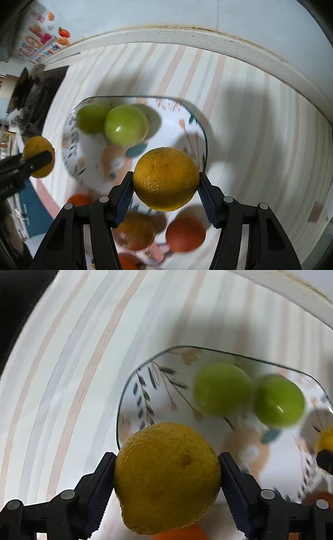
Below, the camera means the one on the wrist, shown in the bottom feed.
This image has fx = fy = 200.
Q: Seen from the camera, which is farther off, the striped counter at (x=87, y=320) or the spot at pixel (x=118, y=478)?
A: striped counter at (x=87, y=320)
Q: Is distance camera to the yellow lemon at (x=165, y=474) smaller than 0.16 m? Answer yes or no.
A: yes
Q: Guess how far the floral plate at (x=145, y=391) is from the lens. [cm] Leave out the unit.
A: 20.5
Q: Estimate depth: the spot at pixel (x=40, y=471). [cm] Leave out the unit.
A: 20.3
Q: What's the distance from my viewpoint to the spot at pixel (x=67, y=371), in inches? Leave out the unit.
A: 8.7
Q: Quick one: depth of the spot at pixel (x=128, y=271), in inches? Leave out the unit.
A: 9.6
